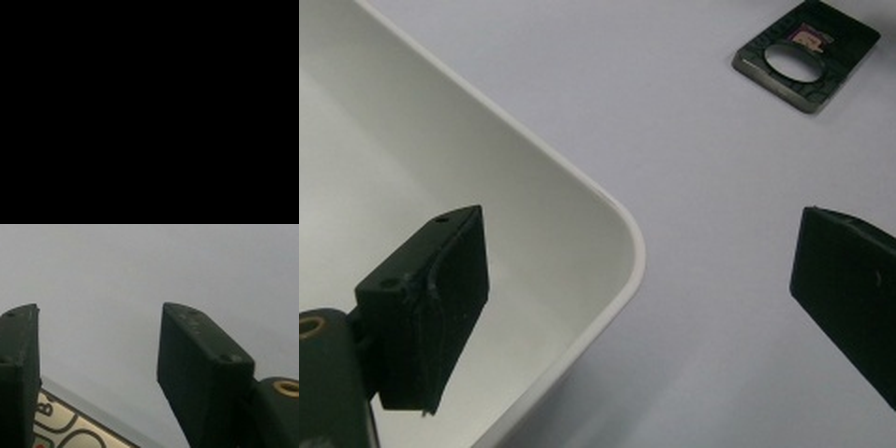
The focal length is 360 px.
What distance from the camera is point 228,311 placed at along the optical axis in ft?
0.594

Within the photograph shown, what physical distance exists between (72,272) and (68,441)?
0.099 metres

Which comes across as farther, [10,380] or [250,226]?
[250,226]

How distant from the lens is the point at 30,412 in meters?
0.082

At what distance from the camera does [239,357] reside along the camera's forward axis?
0.082 metres

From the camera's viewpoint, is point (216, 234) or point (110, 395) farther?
point (216, 234)

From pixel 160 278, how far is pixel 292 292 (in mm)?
61

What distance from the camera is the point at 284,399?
0.078m

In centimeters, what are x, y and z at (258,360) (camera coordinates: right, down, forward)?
(4.5, 1.1, 16.8)

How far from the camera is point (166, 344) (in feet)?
0.354

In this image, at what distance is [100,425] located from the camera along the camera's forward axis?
0.484 feet

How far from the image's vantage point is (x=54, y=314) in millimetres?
189

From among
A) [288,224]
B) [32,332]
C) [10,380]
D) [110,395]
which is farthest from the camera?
[288,224]

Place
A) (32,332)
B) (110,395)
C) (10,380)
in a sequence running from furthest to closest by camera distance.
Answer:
(110,395) > (32,332) > (10,380)

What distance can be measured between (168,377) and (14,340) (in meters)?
0.046

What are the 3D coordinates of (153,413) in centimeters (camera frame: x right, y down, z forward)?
(0.1, 3.4, 15.8)

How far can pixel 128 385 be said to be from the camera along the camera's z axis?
0.165 metres

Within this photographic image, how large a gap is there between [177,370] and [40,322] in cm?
10.9

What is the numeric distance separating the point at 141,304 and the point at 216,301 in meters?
0.036

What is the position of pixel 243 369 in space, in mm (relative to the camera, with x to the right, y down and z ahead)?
(19, 7, 81)

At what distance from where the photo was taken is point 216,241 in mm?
203

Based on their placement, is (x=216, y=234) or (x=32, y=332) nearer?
(x=32, y=332)
